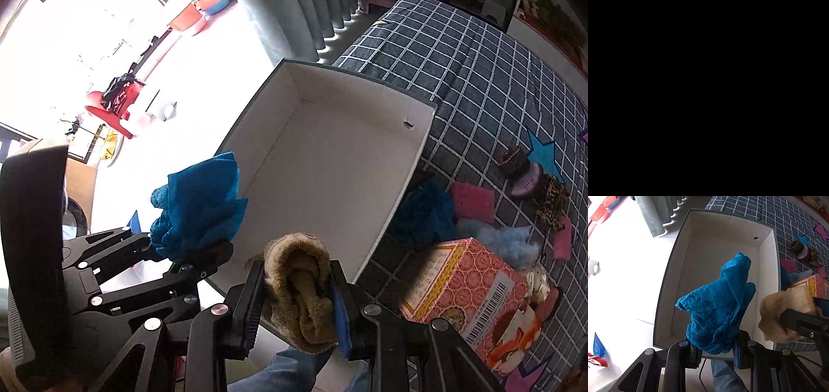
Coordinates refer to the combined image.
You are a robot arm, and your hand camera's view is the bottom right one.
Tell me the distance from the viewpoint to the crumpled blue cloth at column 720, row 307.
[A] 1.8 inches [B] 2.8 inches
B

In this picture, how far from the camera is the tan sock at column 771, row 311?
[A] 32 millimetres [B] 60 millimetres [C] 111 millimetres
C

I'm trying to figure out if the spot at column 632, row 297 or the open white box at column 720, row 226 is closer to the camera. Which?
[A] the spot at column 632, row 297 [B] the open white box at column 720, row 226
B

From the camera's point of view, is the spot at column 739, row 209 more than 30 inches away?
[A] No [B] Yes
A

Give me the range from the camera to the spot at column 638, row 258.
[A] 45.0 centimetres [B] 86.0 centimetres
B

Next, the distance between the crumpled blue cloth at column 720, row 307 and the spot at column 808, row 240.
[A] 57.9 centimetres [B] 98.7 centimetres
A

